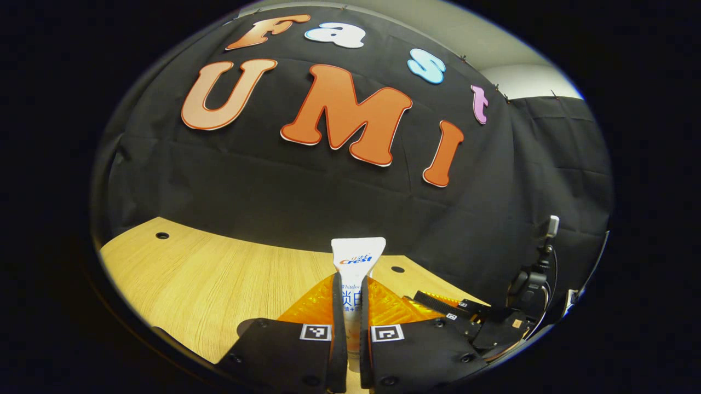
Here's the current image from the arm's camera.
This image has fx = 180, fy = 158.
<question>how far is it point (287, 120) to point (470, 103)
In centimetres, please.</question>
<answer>87.0 cm</answer>
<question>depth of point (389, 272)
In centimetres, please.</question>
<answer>57.3 cm</answer>
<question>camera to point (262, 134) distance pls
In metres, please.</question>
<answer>0.418 m</answer>
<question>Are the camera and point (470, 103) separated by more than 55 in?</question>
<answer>no</answer>
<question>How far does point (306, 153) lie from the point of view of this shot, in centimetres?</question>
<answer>48.4 cm</answer>
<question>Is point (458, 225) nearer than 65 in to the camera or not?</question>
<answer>yes</answer>
